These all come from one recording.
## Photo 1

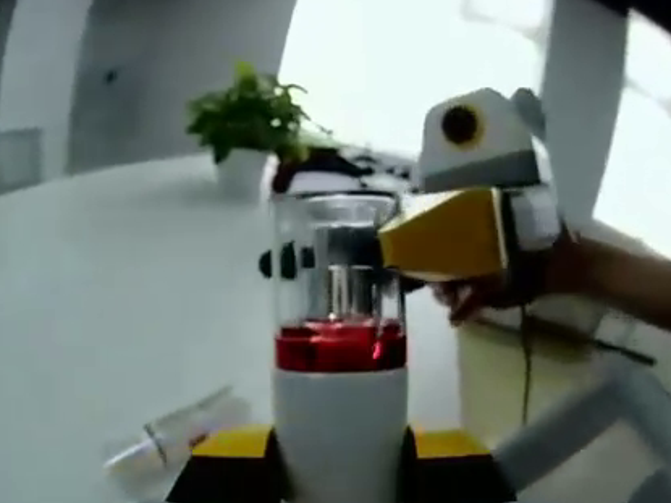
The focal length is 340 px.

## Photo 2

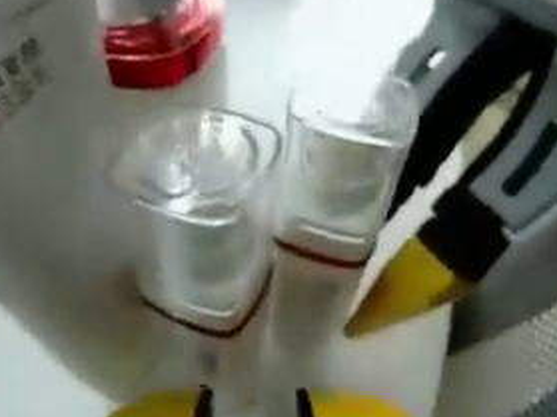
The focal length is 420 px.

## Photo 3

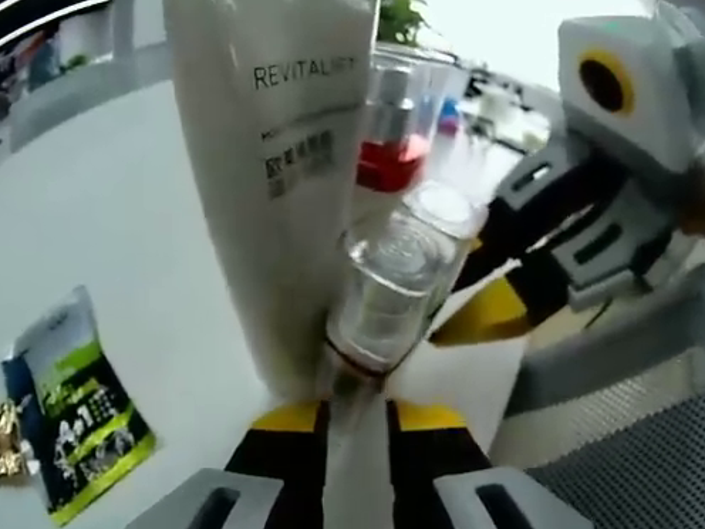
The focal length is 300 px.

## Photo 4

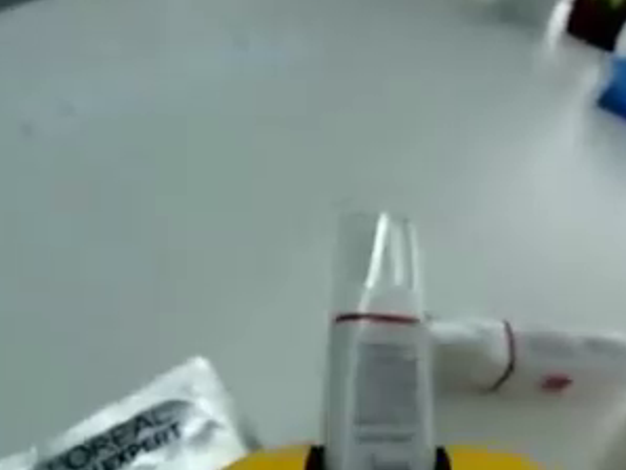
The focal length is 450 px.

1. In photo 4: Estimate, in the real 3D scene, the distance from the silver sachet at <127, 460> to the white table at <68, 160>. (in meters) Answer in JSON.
{"answer_m": 0.23}
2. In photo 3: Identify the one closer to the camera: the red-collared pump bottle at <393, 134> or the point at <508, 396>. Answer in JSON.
{"answer": "red-collared pump bottle at <393, 134>"}
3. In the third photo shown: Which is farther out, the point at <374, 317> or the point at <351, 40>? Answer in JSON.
{"answer": "point at <374, 317>"}
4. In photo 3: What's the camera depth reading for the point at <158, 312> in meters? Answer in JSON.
{"answer_m": 0.18}
